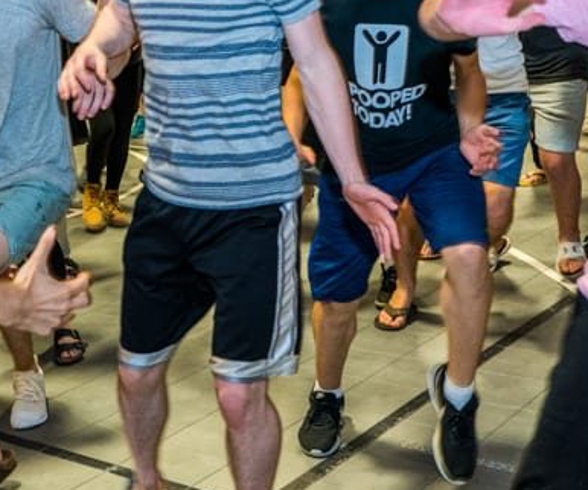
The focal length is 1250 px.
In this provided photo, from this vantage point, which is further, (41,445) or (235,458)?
(41,445)

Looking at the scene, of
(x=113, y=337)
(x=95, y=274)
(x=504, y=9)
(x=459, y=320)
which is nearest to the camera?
(x=504, y=9)

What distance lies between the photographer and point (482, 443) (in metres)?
4.31

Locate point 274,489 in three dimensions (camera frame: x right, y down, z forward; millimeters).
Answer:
(-61, 764, 3970)

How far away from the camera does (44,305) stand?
2533mm

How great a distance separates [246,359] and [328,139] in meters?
0.61

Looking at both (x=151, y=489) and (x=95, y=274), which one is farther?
(x=95, y=274)

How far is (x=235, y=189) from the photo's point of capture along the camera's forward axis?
3202 millimetres

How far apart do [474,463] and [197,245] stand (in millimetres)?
1302

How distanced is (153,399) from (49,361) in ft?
6.01

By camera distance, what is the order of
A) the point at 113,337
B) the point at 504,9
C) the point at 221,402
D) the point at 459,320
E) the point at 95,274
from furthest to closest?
the point at 95,274, the point at 113,337, the point at 459,320, the point at 221,402, the point at 504,9

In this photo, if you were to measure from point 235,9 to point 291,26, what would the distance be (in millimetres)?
148

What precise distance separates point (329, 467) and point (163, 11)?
1.69 m

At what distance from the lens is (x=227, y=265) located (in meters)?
3.24

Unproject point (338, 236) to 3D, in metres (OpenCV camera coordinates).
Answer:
(0.15, -0.03, 4.15)

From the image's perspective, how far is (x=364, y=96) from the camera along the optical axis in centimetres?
410

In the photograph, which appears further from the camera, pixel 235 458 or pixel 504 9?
pixel 235 458

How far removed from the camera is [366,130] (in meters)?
4.14

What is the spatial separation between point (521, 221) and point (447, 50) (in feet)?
11.6

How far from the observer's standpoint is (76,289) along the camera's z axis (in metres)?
2.60

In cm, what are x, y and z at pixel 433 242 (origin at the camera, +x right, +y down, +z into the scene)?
(45, -1, 411)

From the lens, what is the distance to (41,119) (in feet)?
12.1

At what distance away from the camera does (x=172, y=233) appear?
3.32 metres
